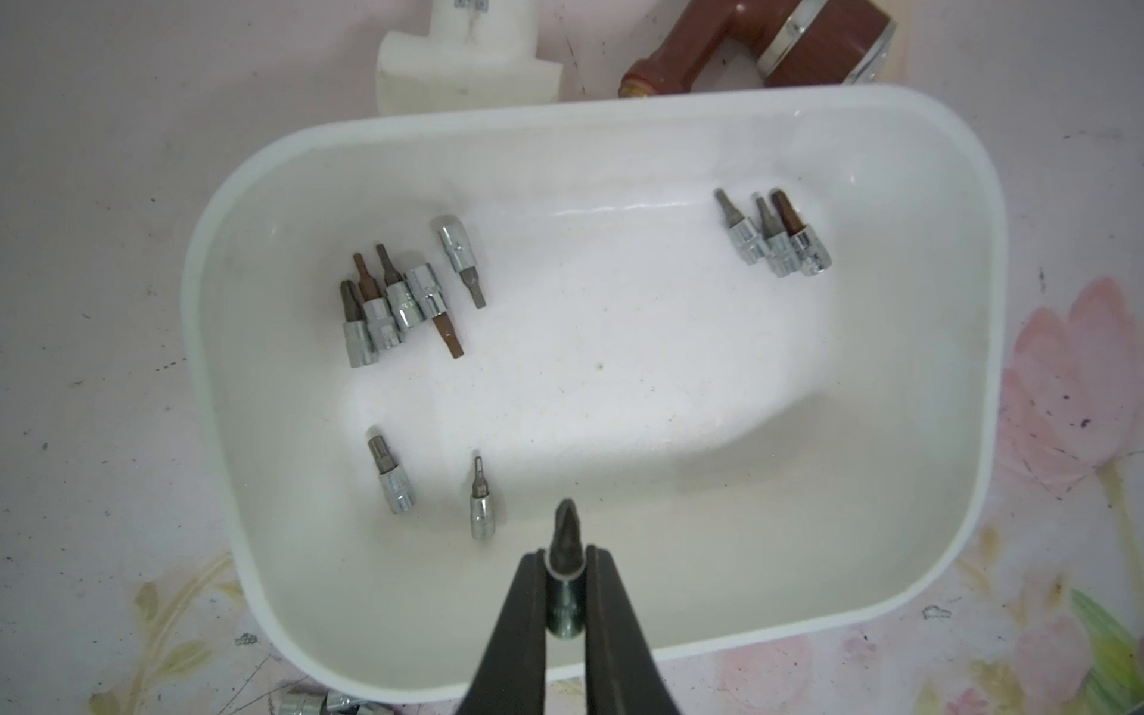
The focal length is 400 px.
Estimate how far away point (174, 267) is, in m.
0.17
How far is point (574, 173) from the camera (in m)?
0.14
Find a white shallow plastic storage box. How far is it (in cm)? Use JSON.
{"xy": [757, 420], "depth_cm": 19.5}
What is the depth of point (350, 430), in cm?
17.2
